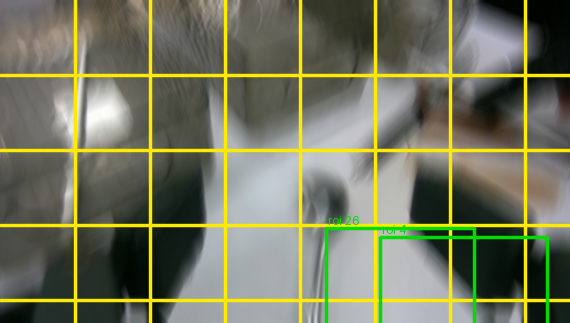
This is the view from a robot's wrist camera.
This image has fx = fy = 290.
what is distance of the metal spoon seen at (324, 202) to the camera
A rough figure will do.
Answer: Approx. 219 millimetres
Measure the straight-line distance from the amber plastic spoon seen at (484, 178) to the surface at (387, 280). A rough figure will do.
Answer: Approx. 129 millimetres
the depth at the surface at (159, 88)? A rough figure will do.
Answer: Approx. 264 millimetres
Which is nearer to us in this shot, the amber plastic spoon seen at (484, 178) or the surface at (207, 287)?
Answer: The surface at (207, 287)
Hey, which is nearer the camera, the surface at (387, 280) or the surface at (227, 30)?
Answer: The surface at (387, 280)
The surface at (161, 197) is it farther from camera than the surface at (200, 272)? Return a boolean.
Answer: False
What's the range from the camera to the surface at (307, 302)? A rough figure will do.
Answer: Approx. 180 millimetres
